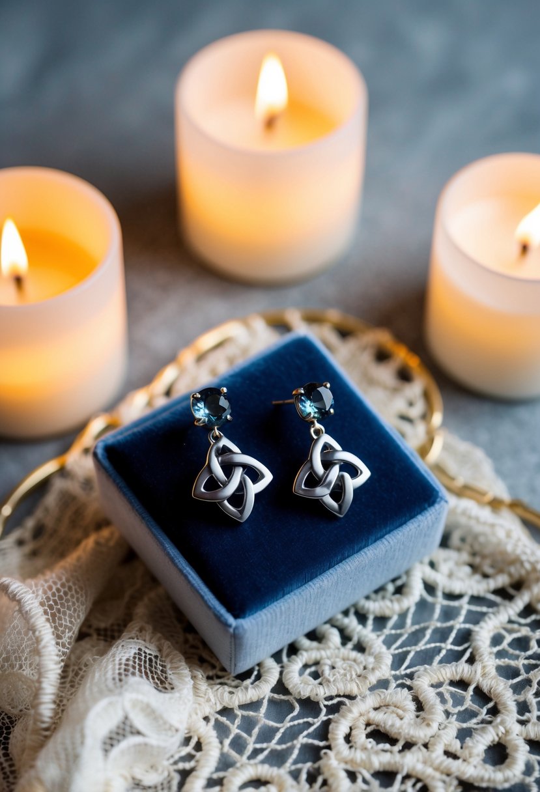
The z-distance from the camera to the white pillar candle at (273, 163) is 408 mm.
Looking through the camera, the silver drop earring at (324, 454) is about 356 mm away.
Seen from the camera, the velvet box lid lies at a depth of 352 mm.
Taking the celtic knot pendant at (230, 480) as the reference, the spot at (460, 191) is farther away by 66 mm.
